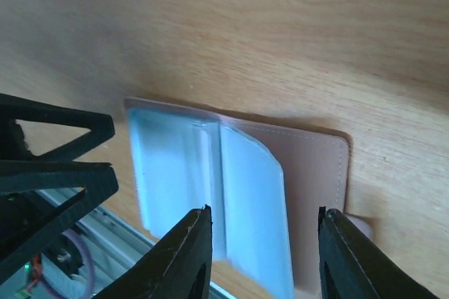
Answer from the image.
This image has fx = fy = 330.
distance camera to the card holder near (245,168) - 174 mm
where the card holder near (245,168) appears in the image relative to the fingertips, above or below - above
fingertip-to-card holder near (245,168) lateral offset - left: 10 mm
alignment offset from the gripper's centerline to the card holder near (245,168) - left: 10 mm, down: 32 mm
